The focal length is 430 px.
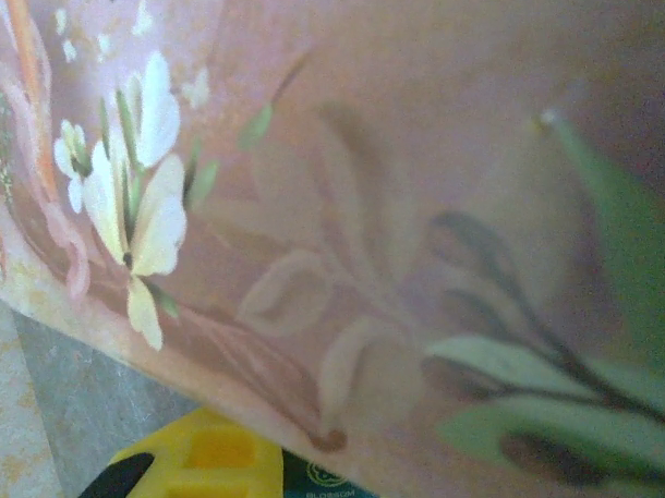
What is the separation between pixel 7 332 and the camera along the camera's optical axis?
0.525 m

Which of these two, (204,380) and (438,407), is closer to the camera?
(438,407)

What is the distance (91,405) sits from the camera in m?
0.340

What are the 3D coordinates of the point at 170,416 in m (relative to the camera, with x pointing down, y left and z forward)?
(0.098, 0.094, 0.248)

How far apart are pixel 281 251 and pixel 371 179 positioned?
0.054 feet

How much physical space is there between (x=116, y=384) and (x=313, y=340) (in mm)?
293

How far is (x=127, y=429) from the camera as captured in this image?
29.7 cm

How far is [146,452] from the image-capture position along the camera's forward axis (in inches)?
2.50

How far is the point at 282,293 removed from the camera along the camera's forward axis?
0.192 ft

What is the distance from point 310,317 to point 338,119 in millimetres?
26

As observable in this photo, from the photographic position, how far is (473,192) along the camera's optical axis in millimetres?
45

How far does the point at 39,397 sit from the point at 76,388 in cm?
13.3

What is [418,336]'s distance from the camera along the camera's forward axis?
0.050 m

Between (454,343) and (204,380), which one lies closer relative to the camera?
(454,343)

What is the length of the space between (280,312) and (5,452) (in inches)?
24.62

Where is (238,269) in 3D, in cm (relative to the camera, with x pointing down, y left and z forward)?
(0.3, 1.4, 6.2)

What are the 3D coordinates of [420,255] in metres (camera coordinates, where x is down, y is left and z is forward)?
(0.001, -0.010, 0.049)

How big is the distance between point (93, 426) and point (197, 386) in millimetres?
343

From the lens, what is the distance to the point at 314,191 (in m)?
0.053

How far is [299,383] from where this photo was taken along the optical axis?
5.8cm
